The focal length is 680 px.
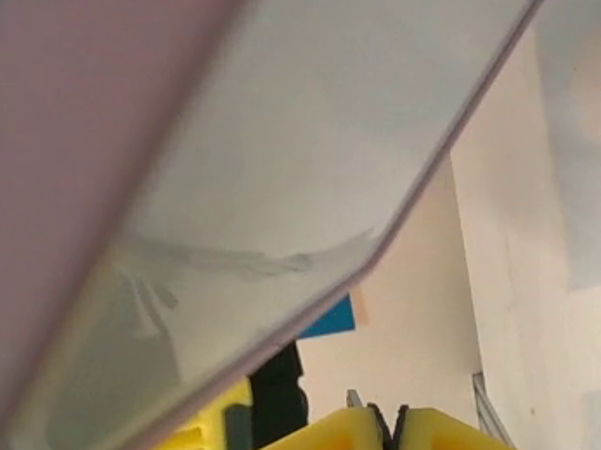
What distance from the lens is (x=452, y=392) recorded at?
789mm

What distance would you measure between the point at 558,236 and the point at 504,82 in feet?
0.368

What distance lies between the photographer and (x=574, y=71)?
0.280 metres

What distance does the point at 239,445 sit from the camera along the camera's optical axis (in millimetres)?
156

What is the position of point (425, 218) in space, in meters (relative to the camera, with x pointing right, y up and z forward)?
(0.142, 0.007, 0.762)

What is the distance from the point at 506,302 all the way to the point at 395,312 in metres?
0.269

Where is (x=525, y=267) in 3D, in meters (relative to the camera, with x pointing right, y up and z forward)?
(0.148, -0.028, 0.433)

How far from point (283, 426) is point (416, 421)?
4.55 inches

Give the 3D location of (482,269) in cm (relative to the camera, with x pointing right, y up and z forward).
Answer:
(16.5, -4.0, 60.4)

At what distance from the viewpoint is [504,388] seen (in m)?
0.594

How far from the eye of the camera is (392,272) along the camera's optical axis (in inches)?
30.46

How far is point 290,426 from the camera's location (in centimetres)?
19.5

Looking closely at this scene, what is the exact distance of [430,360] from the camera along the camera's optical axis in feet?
2.576

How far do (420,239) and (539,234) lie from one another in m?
0.378

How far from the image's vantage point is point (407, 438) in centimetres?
8.1

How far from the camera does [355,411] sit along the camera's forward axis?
90mm
